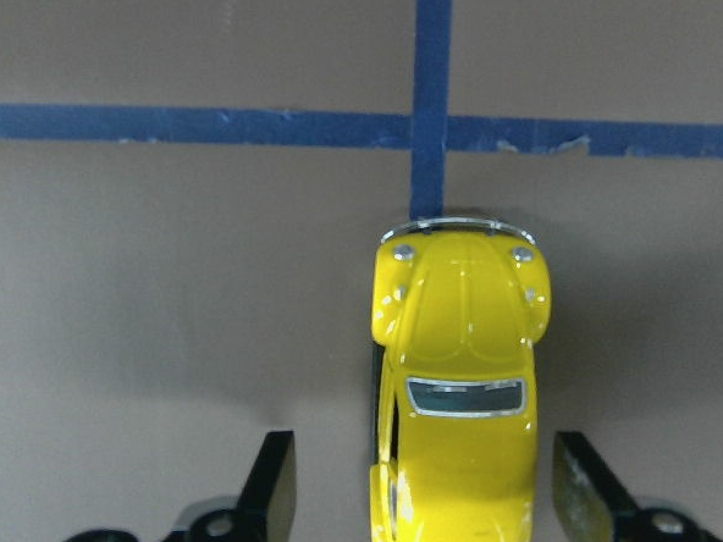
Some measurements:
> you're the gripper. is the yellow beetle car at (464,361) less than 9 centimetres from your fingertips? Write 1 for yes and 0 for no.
1
